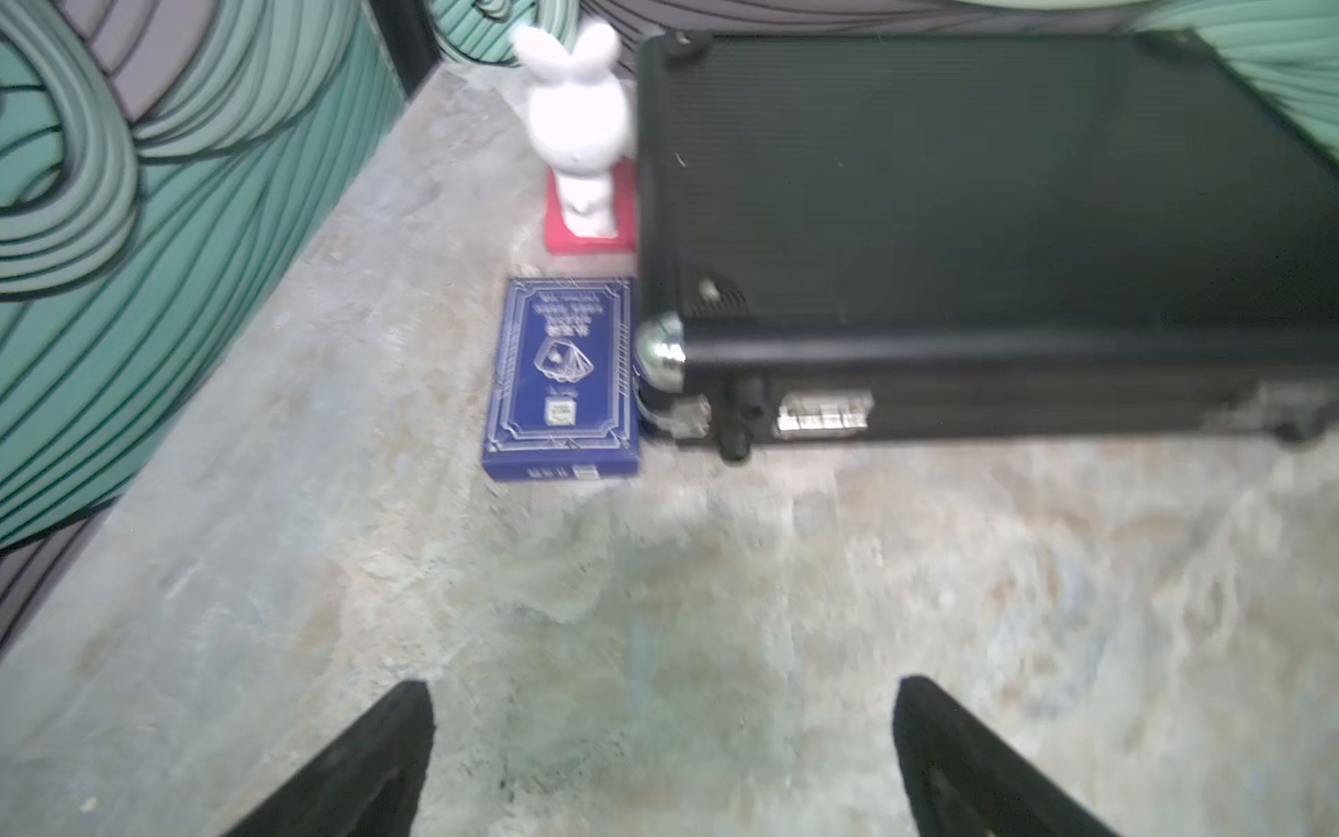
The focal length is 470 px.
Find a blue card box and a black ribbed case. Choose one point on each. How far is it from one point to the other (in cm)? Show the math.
Blue card box: pixel (563, 376), depth ≈ 19.9 cm
Black ribbed case: pixel (978, 204), depth ≈ 17.7 cm
Difference across the image ≈ 17.2 cm
Depth difference = 19.9 − 17.7 = 2.2 cm
Total distance = √(difference across the image² + depth difference²) = √(17.2² + 2.2²) = 17.3 cm
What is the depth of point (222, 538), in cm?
19.1
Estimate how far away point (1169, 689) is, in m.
0.160
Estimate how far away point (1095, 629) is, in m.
0.169
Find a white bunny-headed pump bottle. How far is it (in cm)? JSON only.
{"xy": [579, 123], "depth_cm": 19.2}
